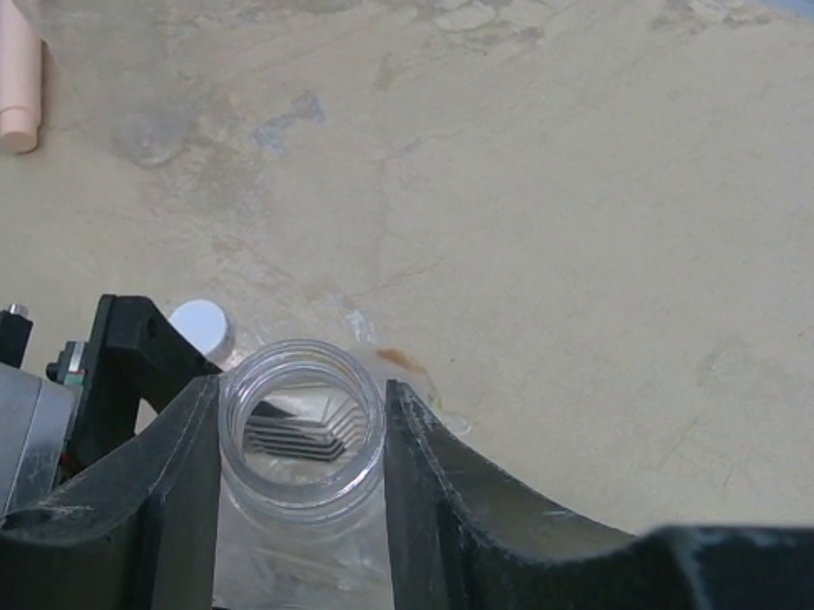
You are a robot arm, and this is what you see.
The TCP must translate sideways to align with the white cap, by 6.6 centimetres left.
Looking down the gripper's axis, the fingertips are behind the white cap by 17.3 centimetres.
